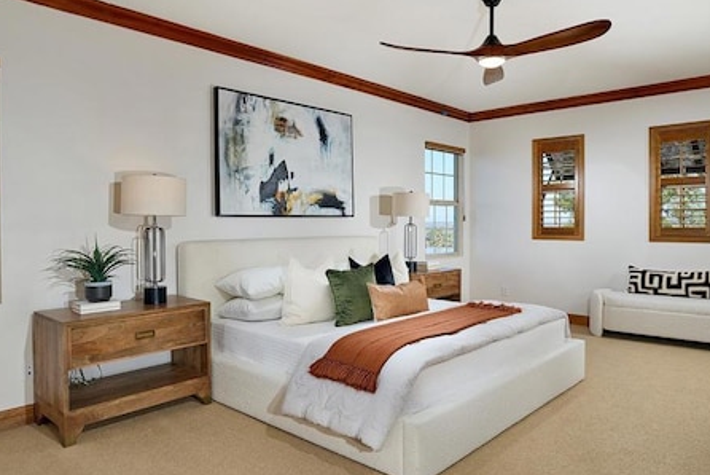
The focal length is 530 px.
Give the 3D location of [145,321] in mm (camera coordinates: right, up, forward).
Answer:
(-1250, -501, 3289)

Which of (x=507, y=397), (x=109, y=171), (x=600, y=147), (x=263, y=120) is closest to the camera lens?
(x=507, y=397)

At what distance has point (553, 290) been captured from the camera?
6.21m

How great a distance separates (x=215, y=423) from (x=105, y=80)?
2.33m

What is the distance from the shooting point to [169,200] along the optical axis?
345 centimetres

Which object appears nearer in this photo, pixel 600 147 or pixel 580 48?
pixel 580 48

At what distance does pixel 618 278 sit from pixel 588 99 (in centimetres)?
203

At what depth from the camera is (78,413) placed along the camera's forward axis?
3.04 meters

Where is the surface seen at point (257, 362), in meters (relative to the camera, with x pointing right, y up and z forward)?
(-0.62, -0.80, 3.45)

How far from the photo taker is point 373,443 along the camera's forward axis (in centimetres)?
249

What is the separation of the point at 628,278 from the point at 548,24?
3.21 metres

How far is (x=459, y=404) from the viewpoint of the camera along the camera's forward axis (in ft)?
8.84

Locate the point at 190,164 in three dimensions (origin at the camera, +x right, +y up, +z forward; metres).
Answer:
(-1.23, 0.55, 4.09)

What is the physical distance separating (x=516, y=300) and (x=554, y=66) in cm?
296

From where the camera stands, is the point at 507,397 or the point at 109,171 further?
the point at 109,171

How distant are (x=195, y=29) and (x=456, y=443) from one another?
3.35 metres

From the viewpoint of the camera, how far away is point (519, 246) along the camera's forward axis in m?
6.49

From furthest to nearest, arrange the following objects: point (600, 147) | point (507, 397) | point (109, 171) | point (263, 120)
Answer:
1. point (600, 147)
2. point (263, 120)
3. point (109, 171)
4. point (507, 397)

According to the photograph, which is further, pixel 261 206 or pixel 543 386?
pixel 261 206

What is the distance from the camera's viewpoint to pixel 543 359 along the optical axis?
3492 millimetres

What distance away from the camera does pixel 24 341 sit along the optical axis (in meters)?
3.34

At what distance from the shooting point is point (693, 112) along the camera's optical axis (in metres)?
5.18

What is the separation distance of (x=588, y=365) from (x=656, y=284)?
155 centimetres
